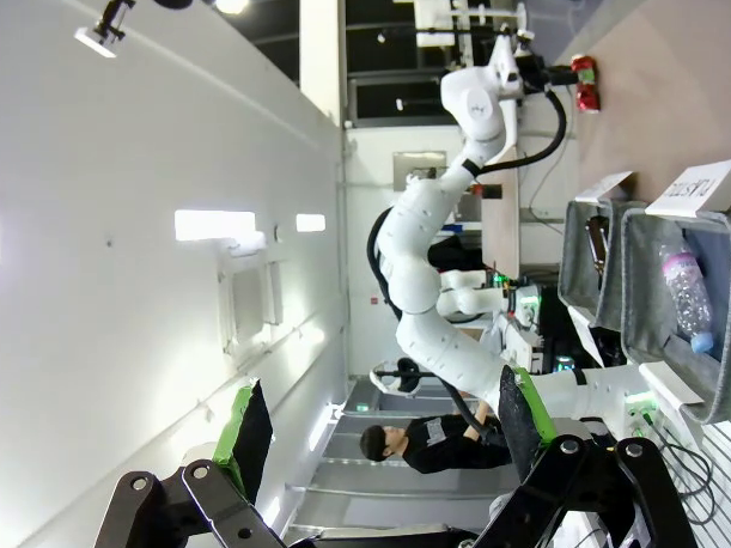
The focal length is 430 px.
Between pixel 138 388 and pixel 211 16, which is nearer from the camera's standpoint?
pixel 138 388

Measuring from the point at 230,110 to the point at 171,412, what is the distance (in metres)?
2.097

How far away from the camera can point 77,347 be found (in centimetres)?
151.5

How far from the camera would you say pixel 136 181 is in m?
1.943

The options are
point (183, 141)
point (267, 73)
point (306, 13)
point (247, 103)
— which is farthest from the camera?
point (306, 13)

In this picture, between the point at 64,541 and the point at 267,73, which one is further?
the point at 267,73

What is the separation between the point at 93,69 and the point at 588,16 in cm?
303.7

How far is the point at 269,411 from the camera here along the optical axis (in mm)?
3479

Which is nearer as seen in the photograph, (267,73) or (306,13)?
(267,73)

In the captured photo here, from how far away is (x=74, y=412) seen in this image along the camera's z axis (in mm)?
1453

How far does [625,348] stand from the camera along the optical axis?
582mm

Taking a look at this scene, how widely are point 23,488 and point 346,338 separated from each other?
5.041 metres

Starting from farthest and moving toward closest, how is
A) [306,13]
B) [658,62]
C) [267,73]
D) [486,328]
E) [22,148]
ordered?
[306,13], [267,73], [486,328], [22,148], [658,62]

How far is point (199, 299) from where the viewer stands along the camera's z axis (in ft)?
8.357

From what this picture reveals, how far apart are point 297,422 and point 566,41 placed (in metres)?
4.190

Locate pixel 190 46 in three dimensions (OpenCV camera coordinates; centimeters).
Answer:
(-109.3, -143.6, 232.6)

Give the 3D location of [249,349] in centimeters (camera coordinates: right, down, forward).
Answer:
(-89.3, 58.2, 323.8)

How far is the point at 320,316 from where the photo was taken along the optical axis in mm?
5024

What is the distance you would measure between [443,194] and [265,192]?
293.5 cm

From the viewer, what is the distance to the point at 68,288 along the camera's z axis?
148.4cm

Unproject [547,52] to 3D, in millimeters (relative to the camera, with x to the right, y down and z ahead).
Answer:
(1676, -2059, 3425)

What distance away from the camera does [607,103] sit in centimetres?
77.0

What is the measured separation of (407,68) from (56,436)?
6205mm
